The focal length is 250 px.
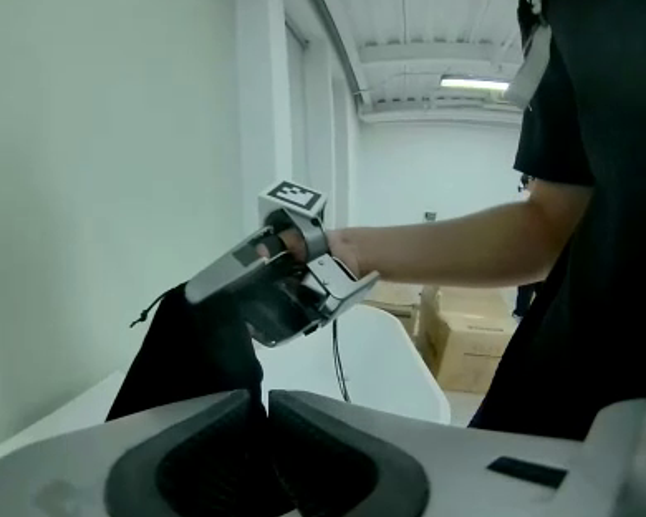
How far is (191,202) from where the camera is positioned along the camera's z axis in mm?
763

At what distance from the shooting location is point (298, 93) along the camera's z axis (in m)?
1.73

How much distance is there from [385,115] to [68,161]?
4006mm

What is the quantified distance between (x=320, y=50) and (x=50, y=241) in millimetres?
2270

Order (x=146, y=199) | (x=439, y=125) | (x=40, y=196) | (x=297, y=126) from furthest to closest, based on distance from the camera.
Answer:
(x=439, y=125), (x=297, y=126), (x=146, y=199), (x=40, y=196)

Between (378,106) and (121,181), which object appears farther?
(378,106)

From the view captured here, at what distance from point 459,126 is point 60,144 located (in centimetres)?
450.4

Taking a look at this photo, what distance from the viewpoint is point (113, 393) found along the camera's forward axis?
34.3cm

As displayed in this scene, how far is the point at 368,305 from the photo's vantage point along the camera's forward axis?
65.14 inches

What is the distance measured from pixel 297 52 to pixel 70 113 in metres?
1.89

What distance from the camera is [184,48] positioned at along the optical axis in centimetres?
63.7

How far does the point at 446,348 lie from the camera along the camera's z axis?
1.53m

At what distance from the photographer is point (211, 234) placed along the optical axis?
2.906 feet

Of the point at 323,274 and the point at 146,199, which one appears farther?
the point at 146,199

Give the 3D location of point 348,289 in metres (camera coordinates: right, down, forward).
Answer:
(0.025, 0.029, 0.246)

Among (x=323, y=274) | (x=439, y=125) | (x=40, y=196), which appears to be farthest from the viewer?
(x=439, y=125)

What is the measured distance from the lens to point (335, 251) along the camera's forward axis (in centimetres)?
27.5

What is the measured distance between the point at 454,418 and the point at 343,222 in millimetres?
2046

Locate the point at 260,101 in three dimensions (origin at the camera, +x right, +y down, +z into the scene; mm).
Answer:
(-243, -701, 992)

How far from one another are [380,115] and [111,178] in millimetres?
3890

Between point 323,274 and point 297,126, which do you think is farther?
point 297,126

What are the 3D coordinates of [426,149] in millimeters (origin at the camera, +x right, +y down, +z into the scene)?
(1608, -1617, 3693)

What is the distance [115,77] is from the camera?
0.42 meters
